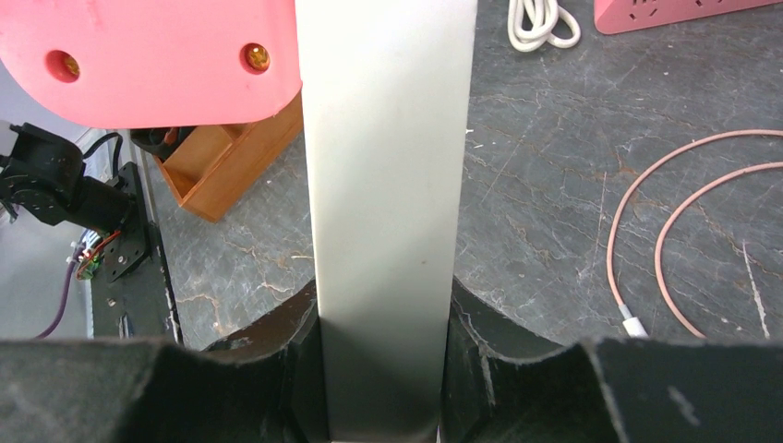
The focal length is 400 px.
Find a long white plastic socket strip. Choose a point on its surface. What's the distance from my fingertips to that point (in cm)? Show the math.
Where the fingertips would meet: pixel (385, 267), depth ≈ 15.0 cm
Long white plastic socket strip: pixel (384, 50), depth ≈ 7.1 cm
Forward = object depth - fingertip depth = 7.1 - 15.0 = -7.9 cm
Right of the fingertips ≈ 0.1 cm
Down from the fingertips ≈ -4.8 cm
Straight-line distance = sqrt(forward^2 + right^2 + down^2) = sqrt((-7.9)^2 + 0.1^2 + (-4.8)^2) = 9.2 cm
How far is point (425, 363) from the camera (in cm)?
9.9
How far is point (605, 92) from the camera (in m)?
0.31
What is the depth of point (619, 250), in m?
0.26
